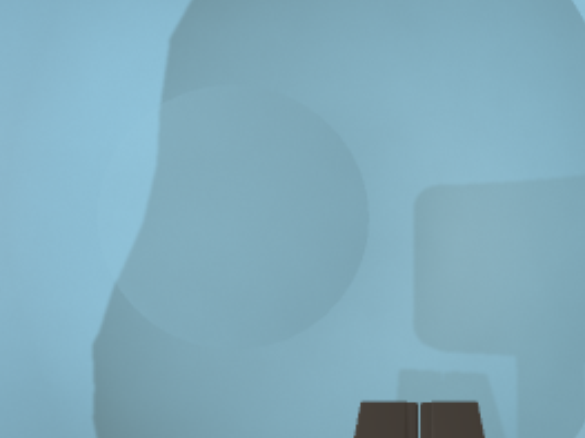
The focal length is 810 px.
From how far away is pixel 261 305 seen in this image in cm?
22.8

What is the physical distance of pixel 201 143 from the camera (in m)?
0.223

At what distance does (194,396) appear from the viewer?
226mm

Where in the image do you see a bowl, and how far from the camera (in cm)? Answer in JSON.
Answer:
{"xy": [174, 198], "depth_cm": 22.4}

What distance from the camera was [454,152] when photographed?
0.712 feet

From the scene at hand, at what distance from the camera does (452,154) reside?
21.8 cm

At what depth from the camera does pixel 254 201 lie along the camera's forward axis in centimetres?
22.5

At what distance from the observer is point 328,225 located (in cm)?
22.7

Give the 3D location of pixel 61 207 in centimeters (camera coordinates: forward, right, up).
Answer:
(22.0, -5.9, 0.3)

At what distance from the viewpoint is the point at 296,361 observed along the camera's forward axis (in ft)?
0.750
